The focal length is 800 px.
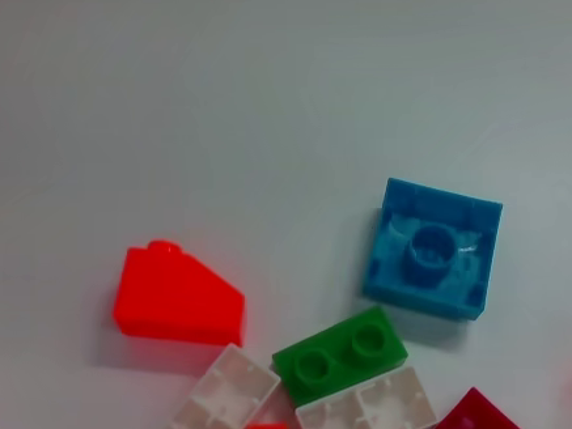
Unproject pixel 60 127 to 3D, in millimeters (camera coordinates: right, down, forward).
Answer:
(-63, -24, 229)

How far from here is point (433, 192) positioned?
0.685ft

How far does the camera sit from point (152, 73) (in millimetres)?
237

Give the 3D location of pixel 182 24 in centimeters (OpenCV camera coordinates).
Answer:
(-3.1, -5.7, 24.4)

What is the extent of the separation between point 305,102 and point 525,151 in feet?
0.213

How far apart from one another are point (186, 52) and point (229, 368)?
0.326 ft

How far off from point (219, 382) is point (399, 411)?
43mm

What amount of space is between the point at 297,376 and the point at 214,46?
10.6 cm

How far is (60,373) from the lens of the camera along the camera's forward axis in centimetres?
20.1

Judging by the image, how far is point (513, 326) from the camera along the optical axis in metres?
0.207

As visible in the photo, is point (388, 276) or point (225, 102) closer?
point (388, 276)

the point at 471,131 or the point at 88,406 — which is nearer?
the point at 88,406

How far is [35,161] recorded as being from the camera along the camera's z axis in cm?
22.5

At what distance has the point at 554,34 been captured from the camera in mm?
244

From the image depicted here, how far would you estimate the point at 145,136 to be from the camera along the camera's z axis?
0.749ft

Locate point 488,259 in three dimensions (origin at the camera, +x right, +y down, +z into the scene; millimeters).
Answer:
(52, 12, 202)

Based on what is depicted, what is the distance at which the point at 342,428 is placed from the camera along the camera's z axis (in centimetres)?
18.4

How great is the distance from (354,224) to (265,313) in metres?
0.035

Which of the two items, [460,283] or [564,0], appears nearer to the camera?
[460,283]

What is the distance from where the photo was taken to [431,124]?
0.758ft

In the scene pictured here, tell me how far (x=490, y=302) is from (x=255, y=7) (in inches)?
4.48
